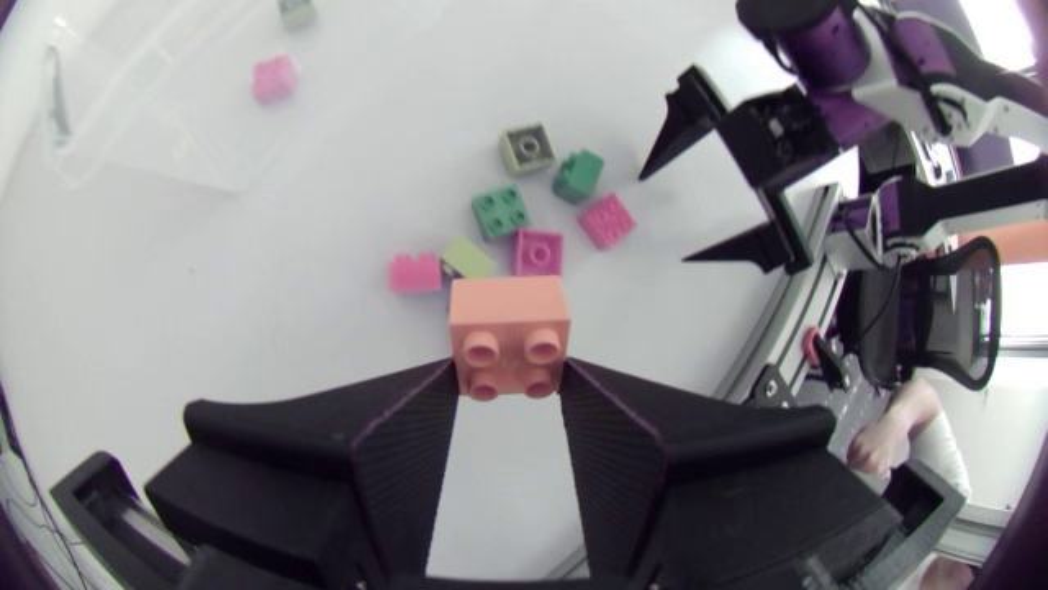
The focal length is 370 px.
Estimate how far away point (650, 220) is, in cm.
29.4
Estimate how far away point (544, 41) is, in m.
0.28
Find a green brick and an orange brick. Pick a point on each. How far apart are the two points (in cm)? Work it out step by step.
Green brick: at (500, 212), depth ~ 24.8 cm
Orange brick: at (511, 320), depth ~ 9.6 cm
Difference across the image ~ 5.1 cm
Depth difference = 24.8 - 9.6 = 15.2 cm
Total distance = sqrt(difference across the image**2 + depth difference**2) = sqrt(5.1**2 + 15.2**2) = 16.0 cm
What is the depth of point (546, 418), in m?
0.27
